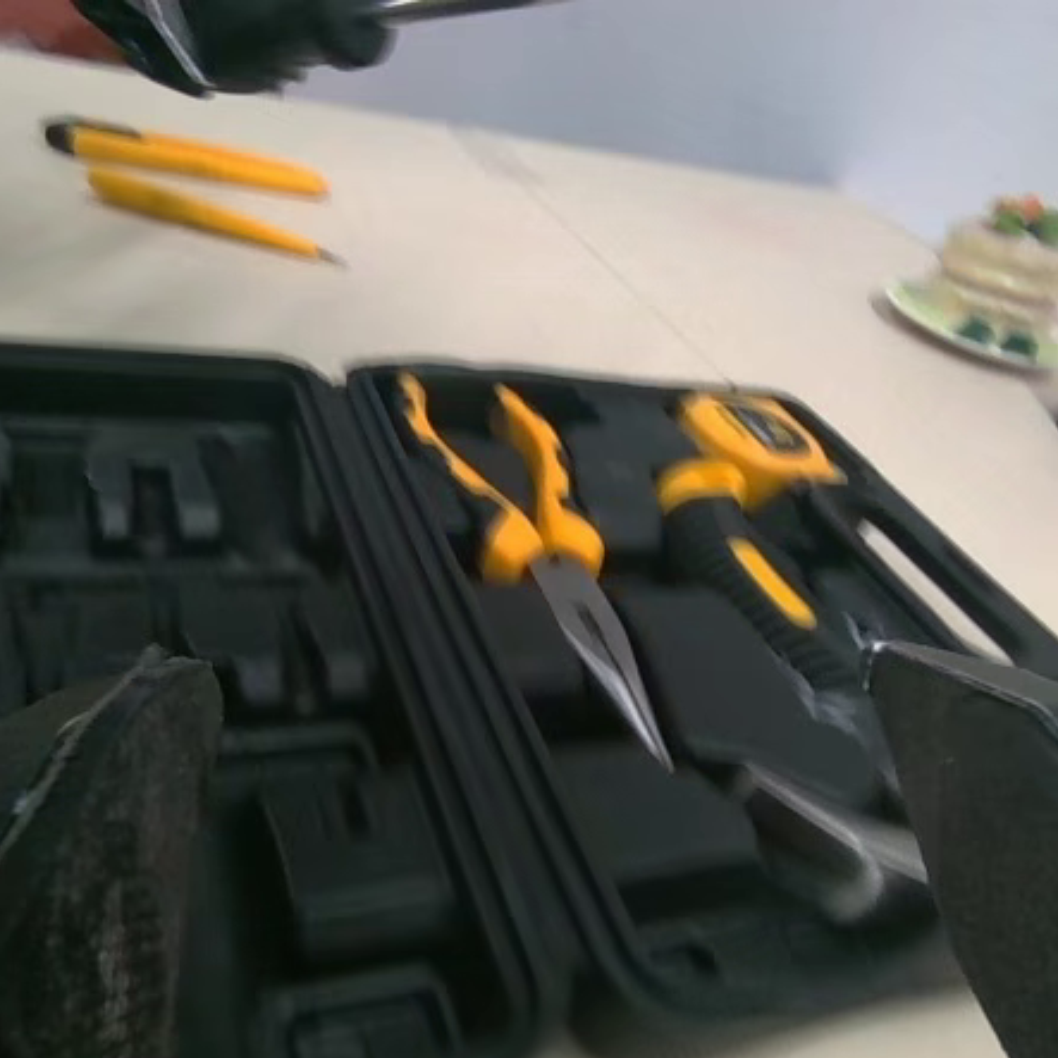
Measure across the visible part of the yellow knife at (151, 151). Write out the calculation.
Physical size ~ 14.4 cm
Edges: (45, 133), (328, 181)
Apparent size = sqrt((328 - 45)**2 + (181 - 133)**2) = 287 px
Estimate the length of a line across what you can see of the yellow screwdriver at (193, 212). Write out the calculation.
Physical size ~ 12.2 cm
Edges: (88, 179), (336, 258)
Apparent size = sqrt((336 - 88)**2 + (258 - 179)**2) = 260 px
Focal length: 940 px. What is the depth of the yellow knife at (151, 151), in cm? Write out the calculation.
Distance from the camera = focal length * physical size / apparent size = 940 * 14.4 / 287 = 47.2 cm
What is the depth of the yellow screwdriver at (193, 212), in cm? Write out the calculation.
Distance from the camera = focal length * physical size / apparent size = 940 * 12.2 / 260 = 44.1 cm
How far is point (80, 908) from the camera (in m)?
0.064
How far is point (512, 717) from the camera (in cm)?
19.5
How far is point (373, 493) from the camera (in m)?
0.254
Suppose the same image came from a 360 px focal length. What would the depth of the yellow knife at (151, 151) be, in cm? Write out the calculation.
Distance from the camera = focal length * physical size / apparent size = 360 * 14.4 / 287 = 18.1 cm
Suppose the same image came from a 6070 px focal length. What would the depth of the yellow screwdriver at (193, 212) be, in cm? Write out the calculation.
Distance from the camera = focal length * physical size / apparent size = 6070 * 12.2 / 260 = 284.8 cm
